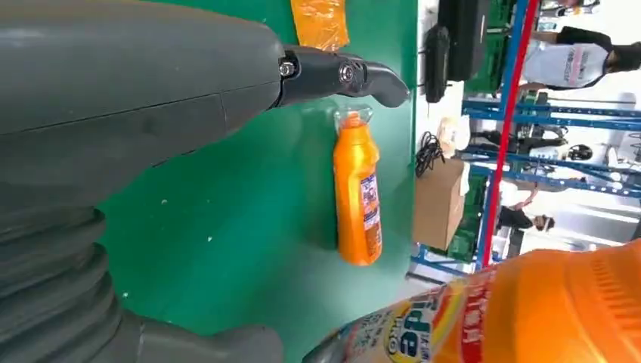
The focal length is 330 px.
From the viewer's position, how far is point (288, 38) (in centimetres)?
39.6
